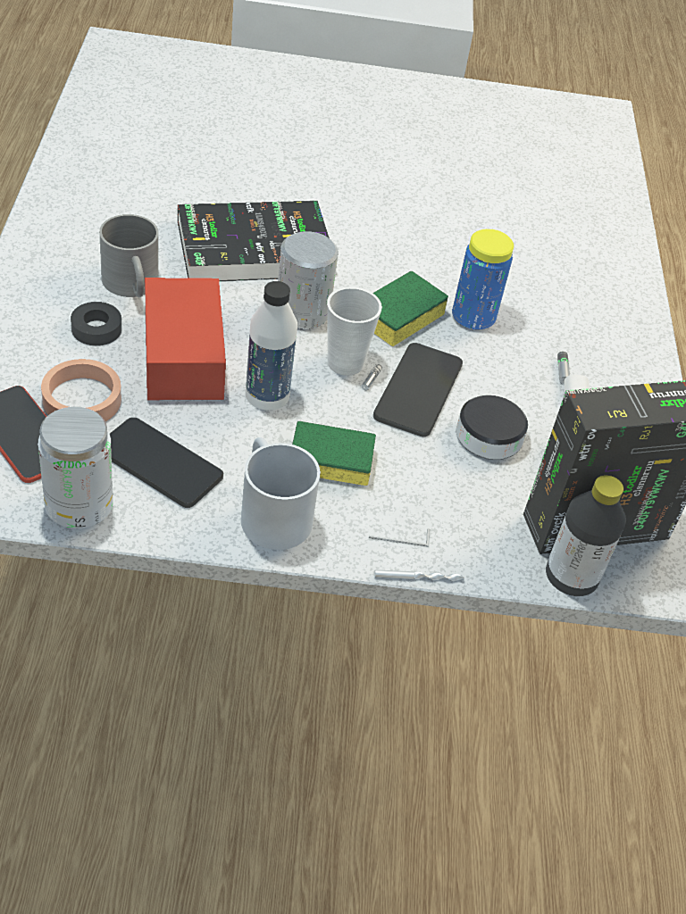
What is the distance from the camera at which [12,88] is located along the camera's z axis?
3332 mm

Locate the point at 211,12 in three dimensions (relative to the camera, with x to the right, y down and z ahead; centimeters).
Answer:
(-40.7, -137.2, 374.0)

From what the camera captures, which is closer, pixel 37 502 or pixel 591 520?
pixel 591 520

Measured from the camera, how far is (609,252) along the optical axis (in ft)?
5.91

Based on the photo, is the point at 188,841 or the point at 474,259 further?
the point at 188,841

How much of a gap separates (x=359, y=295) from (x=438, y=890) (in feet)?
3.23

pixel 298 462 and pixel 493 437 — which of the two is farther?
pixel 493 437

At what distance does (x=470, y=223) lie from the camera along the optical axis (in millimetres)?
1811

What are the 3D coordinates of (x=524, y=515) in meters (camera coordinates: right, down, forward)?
(0.214, 0.069, 1.423)

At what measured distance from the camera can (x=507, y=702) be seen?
2.17m

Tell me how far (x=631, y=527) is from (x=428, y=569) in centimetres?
24.2

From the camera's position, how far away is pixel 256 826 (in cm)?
196.0

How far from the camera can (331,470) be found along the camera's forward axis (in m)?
1.42

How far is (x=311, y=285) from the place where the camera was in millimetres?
1549

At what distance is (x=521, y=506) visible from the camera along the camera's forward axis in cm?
143.8

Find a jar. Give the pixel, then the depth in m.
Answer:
(482,278), 1.576 m

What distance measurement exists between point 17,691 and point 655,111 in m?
2.60

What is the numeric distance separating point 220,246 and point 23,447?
1.408 feet
